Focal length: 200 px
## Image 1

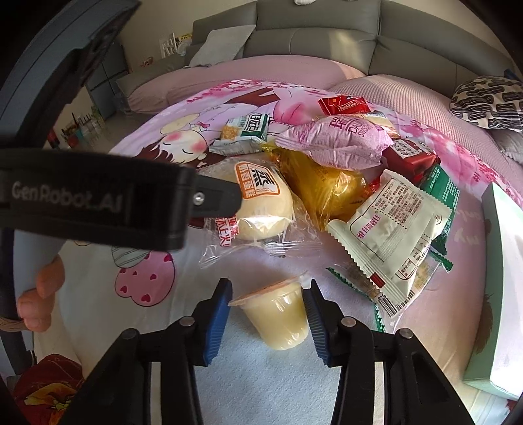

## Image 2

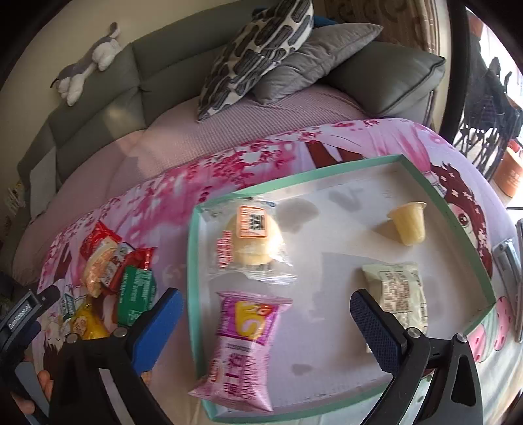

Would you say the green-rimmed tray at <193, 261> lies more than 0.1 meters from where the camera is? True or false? true
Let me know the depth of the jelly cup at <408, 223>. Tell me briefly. Looks like 0.163 meters.
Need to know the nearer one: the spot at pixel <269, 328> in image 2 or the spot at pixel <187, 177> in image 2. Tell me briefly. Looks like the spot at pixel <269, 328> in image 2.
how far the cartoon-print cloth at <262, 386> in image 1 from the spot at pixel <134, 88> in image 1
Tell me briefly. Around 1.831 meters, point to point.
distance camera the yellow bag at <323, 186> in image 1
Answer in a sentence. It's 0.127 meters away.
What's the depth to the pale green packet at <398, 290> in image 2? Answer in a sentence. The camera is 0.140 meters from the pale green packet at <398, 290> in image 2.
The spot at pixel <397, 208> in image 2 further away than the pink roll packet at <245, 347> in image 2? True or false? true
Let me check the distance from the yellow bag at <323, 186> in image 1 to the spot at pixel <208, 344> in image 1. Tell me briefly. Approximately 0.112 meters.
